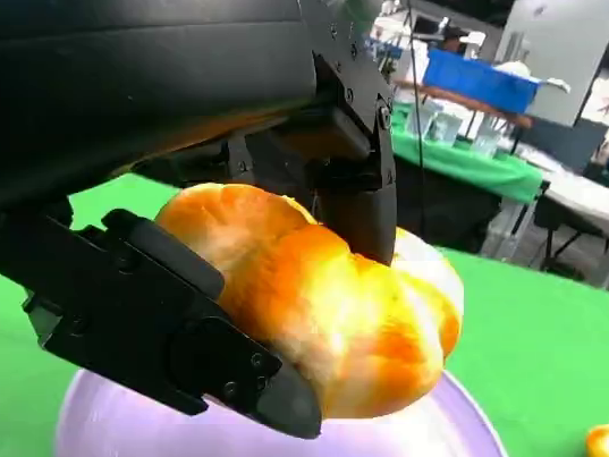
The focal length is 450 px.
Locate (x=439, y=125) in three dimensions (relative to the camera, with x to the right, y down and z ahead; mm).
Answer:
(268, -206, 876)

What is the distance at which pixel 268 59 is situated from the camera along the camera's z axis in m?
0.079

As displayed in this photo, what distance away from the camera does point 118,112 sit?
61mm

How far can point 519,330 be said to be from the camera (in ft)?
1.286

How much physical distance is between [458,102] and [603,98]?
4519mm

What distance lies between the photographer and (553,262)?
2.843m

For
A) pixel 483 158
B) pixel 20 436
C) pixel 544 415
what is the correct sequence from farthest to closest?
pixel 483 158, pixel 544 415, pixel 20 436

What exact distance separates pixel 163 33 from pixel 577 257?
3.671 m

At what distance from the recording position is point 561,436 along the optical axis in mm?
268

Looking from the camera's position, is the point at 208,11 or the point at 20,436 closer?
the point at 208,11

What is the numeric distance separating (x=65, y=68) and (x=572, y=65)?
1.346m

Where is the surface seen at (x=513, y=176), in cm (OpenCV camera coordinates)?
(41.0, -10.3, 85.7)

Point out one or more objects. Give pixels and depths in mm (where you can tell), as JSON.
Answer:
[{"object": "bread", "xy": [330, 304]}, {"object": "plate", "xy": [149, 451], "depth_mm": 182}]

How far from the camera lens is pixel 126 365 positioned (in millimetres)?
83

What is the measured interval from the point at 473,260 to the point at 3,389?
48.2 centimetres

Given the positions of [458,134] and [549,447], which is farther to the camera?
[458,134]

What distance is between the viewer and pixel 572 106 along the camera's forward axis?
1.085 m

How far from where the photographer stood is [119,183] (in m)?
0.473
